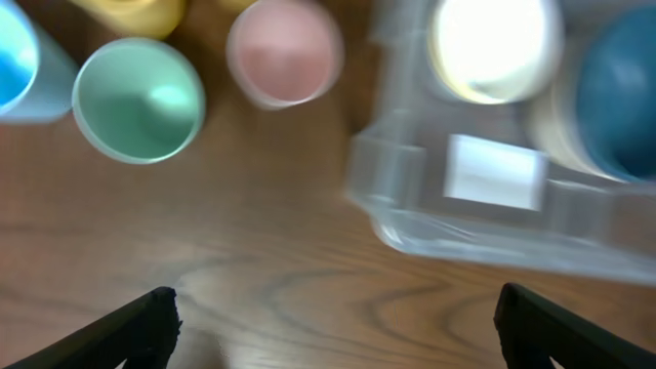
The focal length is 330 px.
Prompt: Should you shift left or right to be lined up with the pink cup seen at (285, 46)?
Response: left

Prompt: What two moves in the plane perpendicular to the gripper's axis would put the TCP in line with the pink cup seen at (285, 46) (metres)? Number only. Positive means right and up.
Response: -0.037, 0.054

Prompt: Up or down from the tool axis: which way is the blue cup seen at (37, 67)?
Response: up

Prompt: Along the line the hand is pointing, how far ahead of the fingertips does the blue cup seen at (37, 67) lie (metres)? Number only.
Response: 0.143

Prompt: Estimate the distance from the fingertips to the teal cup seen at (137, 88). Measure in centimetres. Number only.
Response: 26.0

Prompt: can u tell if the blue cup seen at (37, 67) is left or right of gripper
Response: left

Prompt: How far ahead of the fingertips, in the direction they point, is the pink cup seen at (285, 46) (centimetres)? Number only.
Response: 22.6

